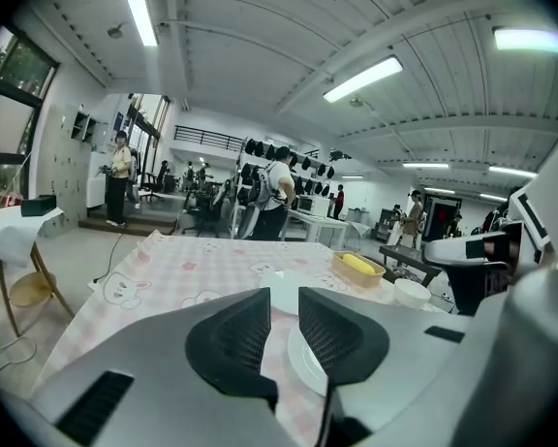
[request] At what distance from the camera does pixel <357, 335> appear? [metres] Digits only.
[reply] 0.05
[request] How far does pixel <325, 169> sit from pixel <160, 258>? [metres] Digits only.
[reply] 3.30
[request] Need the farther of pixel <160, 258> and pixel <348, 183> from the camera.
[reply] pixel <348, 183>
[request] Tell me: pixel <380, 117> or pixel <325, 169>, which is nearer the camera?
[reply] pixel <380, 117>
[request] What's the distance to pixel <294, 167> from the camera position? [metres] Digits only.
[reply] 2.89
[request] How far is pixel <316, 168> from where the picture was taken? [metres] Digits only.
[reply] 3.06
[request] What distance separates pixel <380, 117> from pixel <316, 168>? [metres] Digits only.
[reply] 1.65
